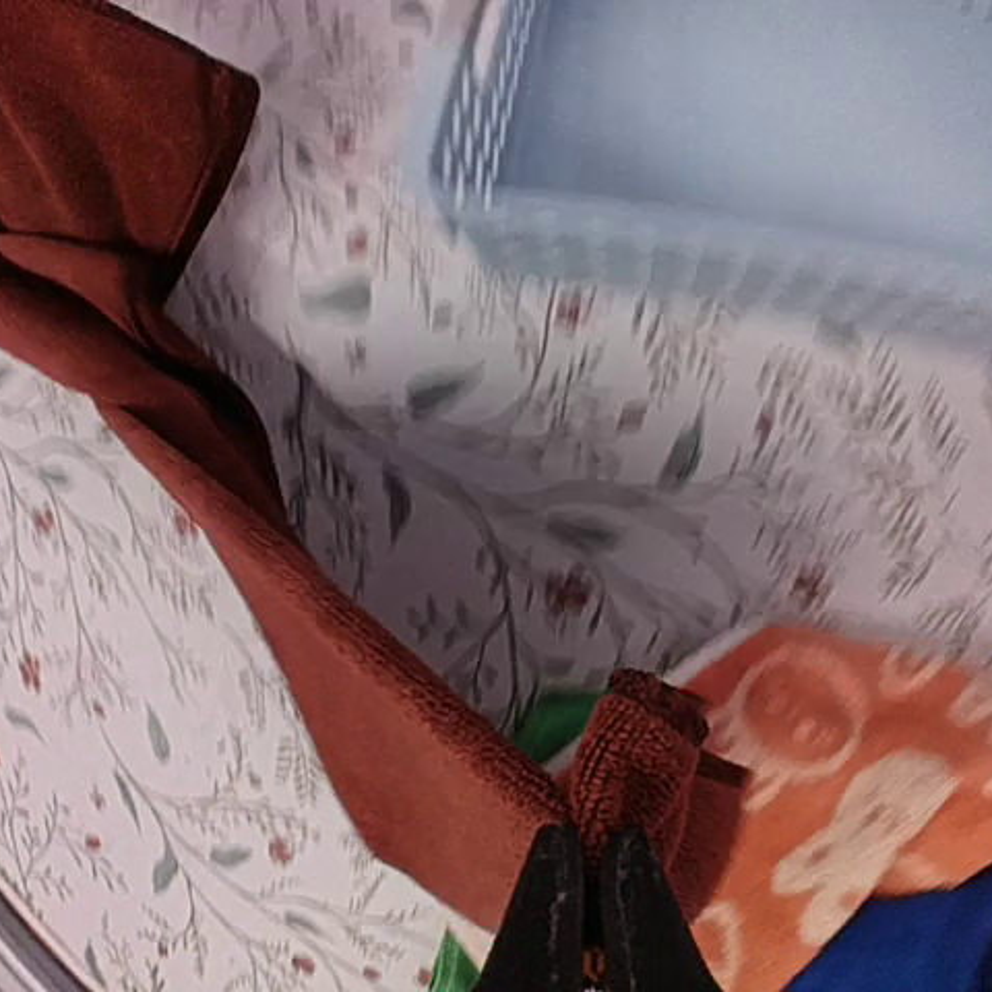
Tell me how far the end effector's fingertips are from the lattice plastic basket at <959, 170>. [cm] 31.3
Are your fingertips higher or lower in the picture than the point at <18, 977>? higher
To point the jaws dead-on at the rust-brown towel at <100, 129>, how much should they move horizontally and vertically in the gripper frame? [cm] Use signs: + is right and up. [-20.0, 13.1]
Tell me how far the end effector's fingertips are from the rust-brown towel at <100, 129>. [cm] 31.0
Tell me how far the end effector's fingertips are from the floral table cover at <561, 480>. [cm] 17.7
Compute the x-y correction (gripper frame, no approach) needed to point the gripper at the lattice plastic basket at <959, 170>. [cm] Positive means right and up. [17.0, 10.6]
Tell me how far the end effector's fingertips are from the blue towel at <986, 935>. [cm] 17.6
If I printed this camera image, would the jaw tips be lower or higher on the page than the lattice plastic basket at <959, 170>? lower
